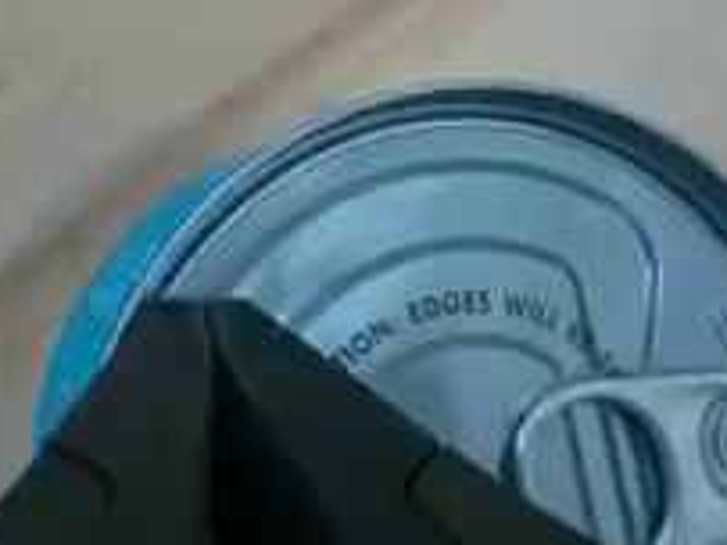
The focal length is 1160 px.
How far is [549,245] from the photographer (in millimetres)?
136

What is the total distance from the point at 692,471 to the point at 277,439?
0.074 meters

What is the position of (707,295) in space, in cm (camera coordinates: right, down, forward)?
(3.8, 0.2, 14.5)

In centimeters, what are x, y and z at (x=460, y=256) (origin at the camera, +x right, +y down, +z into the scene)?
(1.0, -0.2, 13.2)

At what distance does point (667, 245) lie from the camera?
142 mm

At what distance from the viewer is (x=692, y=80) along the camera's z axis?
0.168 metres

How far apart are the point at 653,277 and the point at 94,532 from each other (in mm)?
92

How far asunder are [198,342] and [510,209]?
2.01 inches

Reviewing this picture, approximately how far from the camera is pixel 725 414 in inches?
5.63

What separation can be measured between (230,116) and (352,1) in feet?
0.073

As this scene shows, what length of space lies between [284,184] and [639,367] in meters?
0.045

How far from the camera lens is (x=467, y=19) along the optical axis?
0.155m

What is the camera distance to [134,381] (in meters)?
0.086

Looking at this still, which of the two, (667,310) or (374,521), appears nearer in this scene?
(374,521)

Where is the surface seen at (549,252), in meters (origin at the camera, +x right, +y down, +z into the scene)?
(0.020, -0.003, 0.136)

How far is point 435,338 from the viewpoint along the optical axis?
0.131m

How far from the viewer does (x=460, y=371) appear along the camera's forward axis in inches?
5.21

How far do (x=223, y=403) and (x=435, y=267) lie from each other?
4.8cm

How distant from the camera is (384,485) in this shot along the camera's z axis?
7.3 centimetres
